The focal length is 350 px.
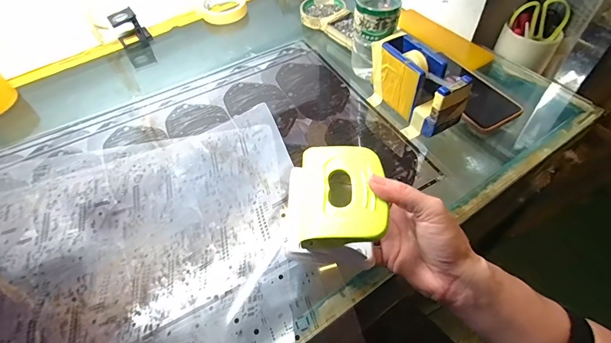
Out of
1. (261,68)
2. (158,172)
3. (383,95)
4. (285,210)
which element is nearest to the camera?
(285,210)

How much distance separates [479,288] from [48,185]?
0.51 meters

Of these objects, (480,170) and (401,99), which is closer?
(401,99)

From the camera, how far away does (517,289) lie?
0.963ft

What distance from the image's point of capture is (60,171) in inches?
18.35

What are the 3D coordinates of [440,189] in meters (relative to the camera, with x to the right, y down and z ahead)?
(0.277, 0.036, 0.713)

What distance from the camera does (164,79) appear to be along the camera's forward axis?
0.80m

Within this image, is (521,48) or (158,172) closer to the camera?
(158,172)

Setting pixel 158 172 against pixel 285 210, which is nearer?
pixel 285 210

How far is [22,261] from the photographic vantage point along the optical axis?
387 mm

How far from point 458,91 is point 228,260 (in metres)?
0.32

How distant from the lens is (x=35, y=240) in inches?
15.88

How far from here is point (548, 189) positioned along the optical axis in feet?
4.67

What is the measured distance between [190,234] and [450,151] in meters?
0.53

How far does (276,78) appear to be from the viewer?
0.56m

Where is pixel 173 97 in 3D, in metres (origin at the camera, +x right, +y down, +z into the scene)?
(-0.209, -0.117, 0.550)

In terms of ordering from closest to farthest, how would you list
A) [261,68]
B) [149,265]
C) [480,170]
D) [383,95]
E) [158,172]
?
[149,265] < [158,172] < [383,95] < [261,68] < [480,170]

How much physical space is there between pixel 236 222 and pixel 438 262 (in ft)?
0.69

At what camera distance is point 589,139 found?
851 mm

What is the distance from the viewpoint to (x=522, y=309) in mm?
286

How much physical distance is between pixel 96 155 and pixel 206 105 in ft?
0.54

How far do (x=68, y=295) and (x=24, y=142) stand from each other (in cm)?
28.0

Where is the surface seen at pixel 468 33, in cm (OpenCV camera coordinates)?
(27.2, -23.1, 58.0)
